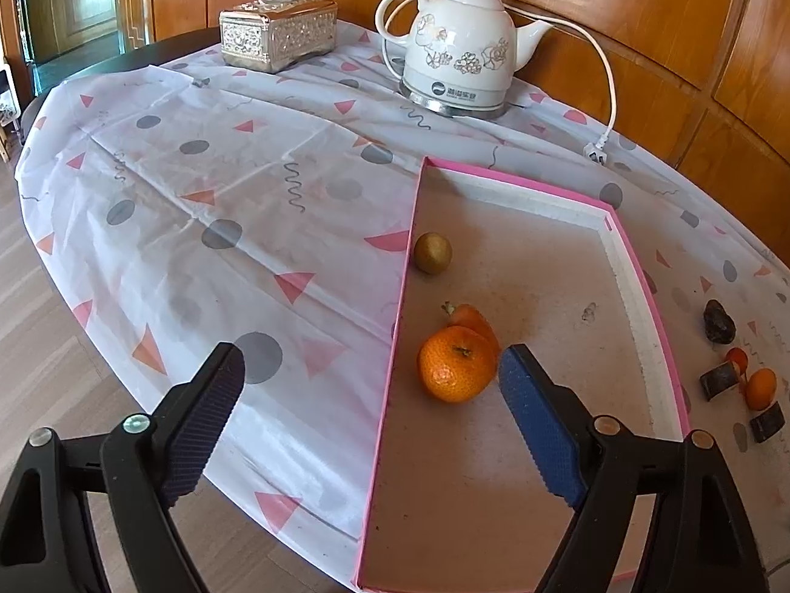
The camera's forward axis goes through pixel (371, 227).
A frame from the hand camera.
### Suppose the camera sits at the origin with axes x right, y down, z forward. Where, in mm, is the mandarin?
[39, 56, 163]

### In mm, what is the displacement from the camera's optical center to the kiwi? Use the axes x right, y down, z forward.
[38, 5, 233]

